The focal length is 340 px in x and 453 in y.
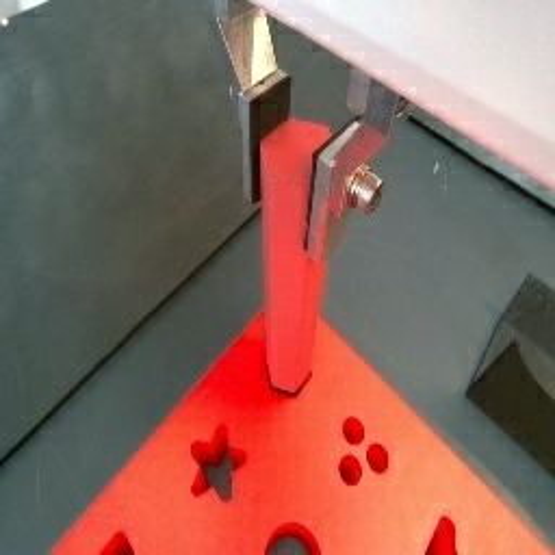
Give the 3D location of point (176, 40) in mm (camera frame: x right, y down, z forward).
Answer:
(-91, -175, 327)

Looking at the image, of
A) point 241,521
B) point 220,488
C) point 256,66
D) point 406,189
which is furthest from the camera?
point 406,189

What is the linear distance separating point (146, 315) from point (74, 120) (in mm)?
140

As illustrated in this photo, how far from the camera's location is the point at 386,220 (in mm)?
391

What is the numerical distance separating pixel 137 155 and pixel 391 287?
266mm

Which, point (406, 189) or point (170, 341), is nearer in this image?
point (170, 341)

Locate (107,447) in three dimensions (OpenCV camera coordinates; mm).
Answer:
(-134, 103, 275)

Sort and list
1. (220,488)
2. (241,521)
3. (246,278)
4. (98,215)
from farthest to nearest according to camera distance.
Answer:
(246,278), (98,215), (220,488), (241,521)

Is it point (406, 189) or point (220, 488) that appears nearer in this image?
point (220, 488)

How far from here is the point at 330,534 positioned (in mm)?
206

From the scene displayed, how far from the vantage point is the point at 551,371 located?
1.016ft

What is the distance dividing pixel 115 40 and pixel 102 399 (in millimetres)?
238

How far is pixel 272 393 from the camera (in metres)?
0.246

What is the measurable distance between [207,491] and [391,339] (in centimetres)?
19.8

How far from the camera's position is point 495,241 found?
1.241ft

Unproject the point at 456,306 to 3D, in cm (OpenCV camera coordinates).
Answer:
(18.7, 2.0, 33.9)

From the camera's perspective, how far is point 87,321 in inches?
11.45

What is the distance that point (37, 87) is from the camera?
0.268m

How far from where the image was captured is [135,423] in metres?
0.284

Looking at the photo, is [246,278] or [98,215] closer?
[98,215]

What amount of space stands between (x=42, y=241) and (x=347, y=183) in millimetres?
262

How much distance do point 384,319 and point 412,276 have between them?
55 mm

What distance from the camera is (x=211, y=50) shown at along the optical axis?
1.142 ft
